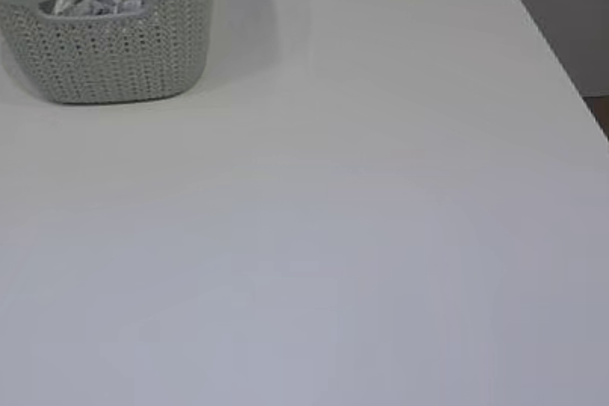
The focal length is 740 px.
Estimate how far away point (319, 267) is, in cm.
43.4
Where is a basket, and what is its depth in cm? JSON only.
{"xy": [145, 53], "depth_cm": 50.0}
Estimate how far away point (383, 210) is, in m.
0.46
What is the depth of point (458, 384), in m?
0.38
